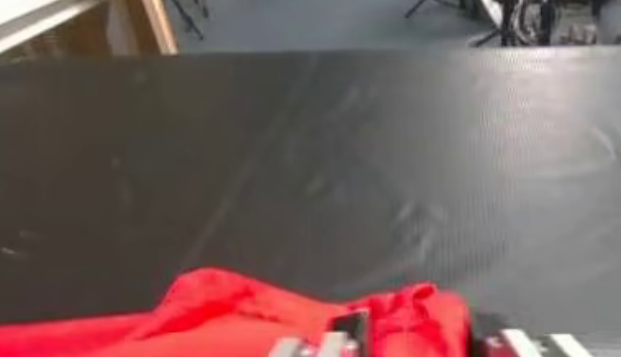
Of the two, point (382, 61) and point (282, 218), the farther is point (382, 61).
Of the two, point (387, 266) and point (43, 9), the farther is point (43, 9).
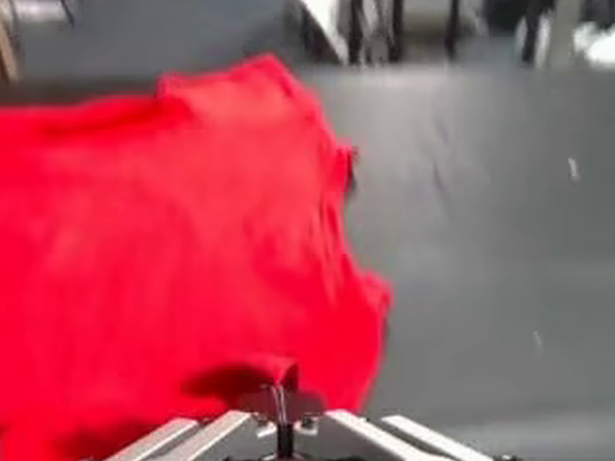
Of the two, point (571, 229) and point (505, 330), the farther is point (571, 229).
Of the two, point (571, 287) and point (497, 225), the farther is point (497, 225).
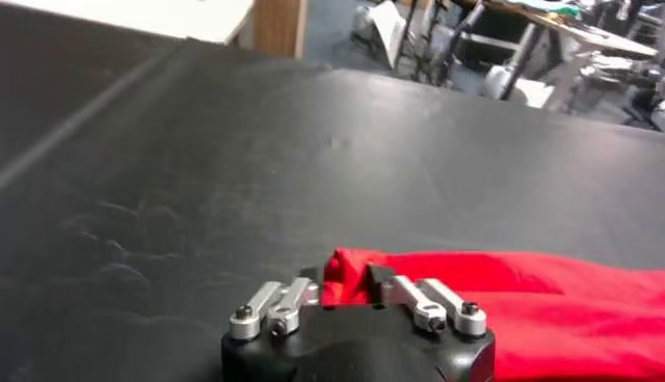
Of the two, the T-shirt at (519, 300) and point (44, 77), the farther is point (44, 77).
Of the two, point (17, 276) and point (493, 260), the farther is point (493, 260).
